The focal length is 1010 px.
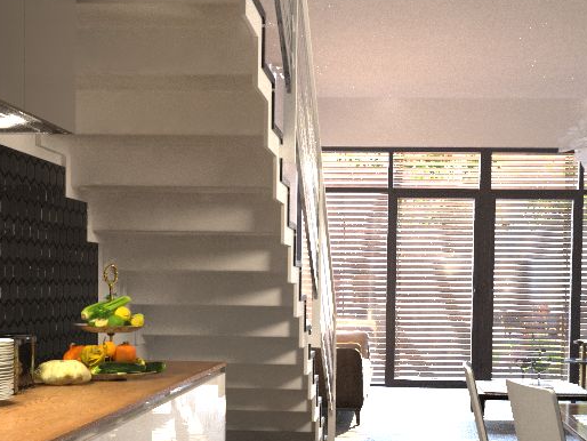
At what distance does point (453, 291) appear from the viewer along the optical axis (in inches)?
482

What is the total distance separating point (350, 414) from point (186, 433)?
19.7ft

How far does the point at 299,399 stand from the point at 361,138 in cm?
649

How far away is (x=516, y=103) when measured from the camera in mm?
12128

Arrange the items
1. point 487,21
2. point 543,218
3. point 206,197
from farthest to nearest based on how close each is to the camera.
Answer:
point 543,218 → point 487,21 → point 206,197

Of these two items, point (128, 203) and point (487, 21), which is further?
point (487, 21)

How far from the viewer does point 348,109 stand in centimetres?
1233

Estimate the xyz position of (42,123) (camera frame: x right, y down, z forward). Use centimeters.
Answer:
(-74, -28, 308)

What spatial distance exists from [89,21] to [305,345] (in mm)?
2384

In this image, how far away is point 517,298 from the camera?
12.1 meters

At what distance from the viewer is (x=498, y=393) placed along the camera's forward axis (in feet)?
29.0

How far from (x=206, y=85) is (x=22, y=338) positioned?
1.18 m

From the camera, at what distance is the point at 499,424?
8.93 meters

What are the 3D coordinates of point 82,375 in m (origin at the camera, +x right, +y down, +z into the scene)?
(-0.72, 0.53, 3.46)

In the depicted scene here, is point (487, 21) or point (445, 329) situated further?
point (445, 329)

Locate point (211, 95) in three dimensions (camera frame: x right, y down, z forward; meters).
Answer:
(-0.31, -0.47, 3.96)

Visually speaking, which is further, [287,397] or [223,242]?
[287,397]

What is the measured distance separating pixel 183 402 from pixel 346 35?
5921 millimetres

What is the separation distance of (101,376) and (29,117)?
1.08 metres

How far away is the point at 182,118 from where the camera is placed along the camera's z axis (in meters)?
3.96

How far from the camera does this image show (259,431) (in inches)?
256

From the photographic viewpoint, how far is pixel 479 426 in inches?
159

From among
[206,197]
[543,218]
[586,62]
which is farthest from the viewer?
[543,218]
